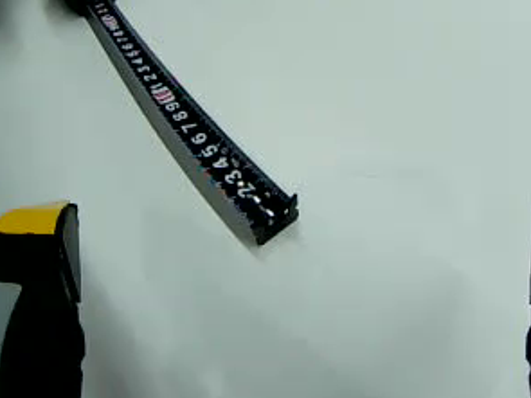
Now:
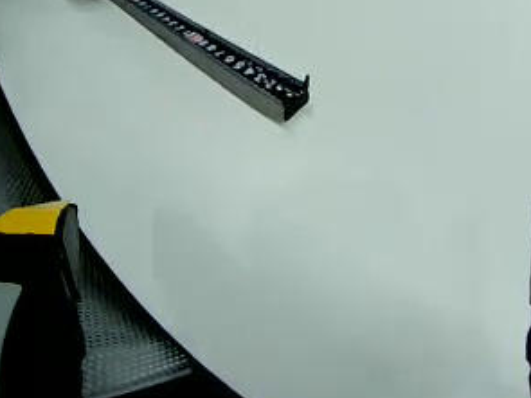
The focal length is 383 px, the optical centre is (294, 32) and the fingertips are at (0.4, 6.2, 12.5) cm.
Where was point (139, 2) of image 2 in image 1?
[115, 31]
